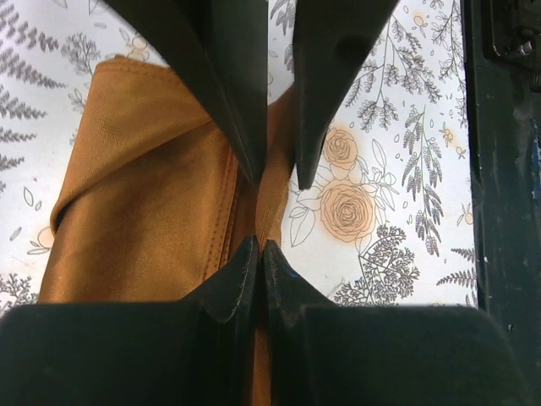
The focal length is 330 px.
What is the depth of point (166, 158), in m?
0.17
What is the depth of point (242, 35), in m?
0.10
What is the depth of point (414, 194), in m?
0.23
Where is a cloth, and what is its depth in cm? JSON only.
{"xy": [155, 209], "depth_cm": 17.1}
